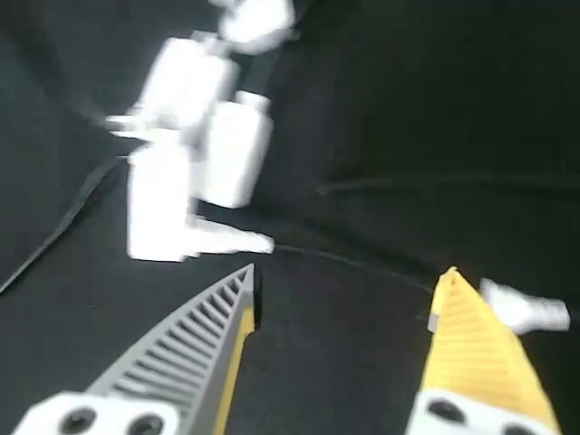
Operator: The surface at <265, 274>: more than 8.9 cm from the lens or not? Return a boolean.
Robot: True
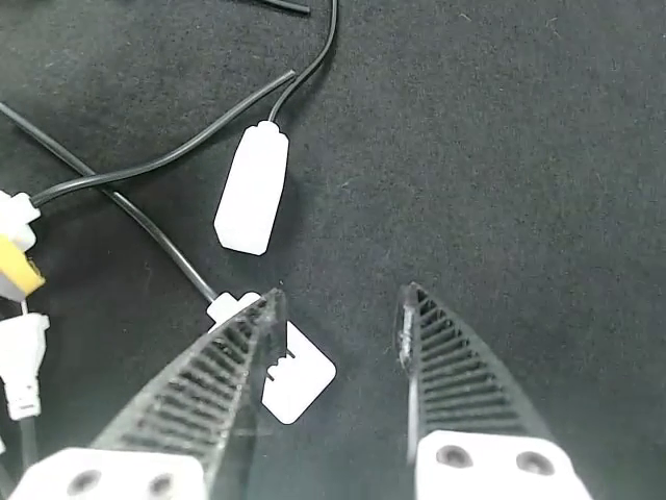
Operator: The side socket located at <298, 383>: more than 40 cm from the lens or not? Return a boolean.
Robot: False
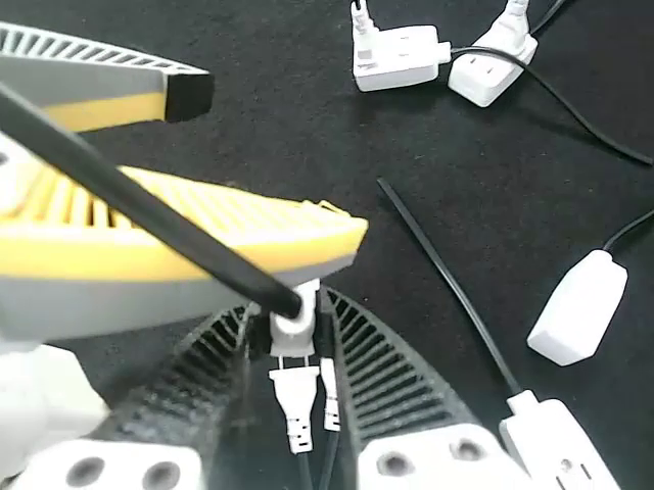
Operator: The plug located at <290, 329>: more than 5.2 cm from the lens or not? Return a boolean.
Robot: True
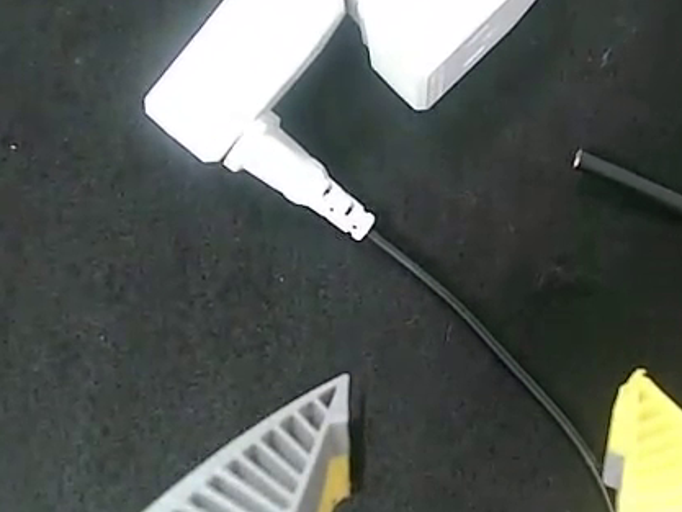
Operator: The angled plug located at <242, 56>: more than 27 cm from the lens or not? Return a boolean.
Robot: False
